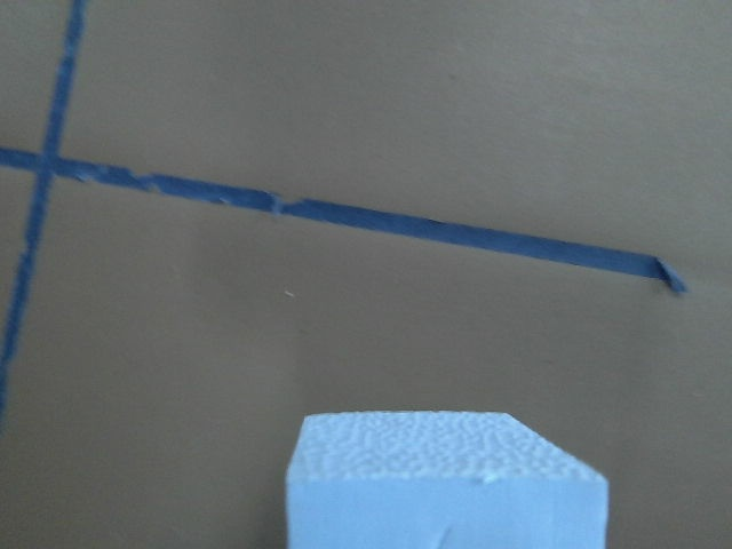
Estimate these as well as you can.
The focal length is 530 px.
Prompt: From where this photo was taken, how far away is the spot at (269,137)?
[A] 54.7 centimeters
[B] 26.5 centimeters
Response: [B]

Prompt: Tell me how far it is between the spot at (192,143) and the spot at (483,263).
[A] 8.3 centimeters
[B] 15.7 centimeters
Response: [B]

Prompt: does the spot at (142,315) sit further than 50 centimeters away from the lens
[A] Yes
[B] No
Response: [B]

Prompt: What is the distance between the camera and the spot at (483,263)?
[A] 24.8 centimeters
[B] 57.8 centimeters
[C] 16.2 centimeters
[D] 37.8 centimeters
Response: [A]

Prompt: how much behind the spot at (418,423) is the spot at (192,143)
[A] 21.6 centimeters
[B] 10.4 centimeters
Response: [B]

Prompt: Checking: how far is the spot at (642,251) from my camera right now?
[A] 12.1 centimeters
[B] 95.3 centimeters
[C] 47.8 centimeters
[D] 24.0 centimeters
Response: [D]

